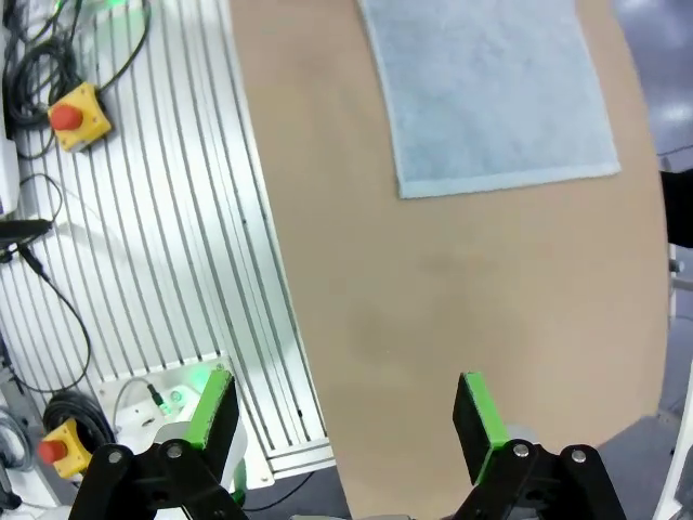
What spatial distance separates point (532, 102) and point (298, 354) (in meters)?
0.476

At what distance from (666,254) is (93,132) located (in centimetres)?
89.8

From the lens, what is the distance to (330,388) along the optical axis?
0.433 m

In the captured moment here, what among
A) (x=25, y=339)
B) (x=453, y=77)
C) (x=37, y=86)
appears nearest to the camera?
(x=453, y=77)

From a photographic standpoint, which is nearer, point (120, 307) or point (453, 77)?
point (453, 77)

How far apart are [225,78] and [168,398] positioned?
1.549ft

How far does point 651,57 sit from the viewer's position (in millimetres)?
1416

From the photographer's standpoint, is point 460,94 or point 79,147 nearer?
point 460,94

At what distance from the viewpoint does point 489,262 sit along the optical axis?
0.444 meters

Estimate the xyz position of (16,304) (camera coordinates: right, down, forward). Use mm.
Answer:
(-557, 63, 487)

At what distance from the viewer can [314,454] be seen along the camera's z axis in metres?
0.591

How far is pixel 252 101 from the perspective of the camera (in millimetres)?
383

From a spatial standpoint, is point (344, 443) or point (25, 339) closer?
point (344, 443)

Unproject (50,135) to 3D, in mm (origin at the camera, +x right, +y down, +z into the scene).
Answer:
(-471, -208, 467)

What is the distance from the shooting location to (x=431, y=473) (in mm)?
473

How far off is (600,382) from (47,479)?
97.2 cm

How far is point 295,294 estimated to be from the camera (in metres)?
0.414

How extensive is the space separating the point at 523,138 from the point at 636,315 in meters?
0.342

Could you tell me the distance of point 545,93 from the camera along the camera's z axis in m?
0.429

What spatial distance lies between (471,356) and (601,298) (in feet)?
0.731

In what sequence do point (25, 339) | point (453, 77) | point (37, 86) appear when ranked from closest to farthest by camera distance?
point (453, 77) → point (37, 86) → point (25, 339)

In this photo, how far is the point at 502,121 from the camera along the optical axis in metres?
0.425

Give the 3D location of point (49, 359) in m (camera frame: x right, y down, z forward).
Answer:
(-0.500, 0.154, 0.509)
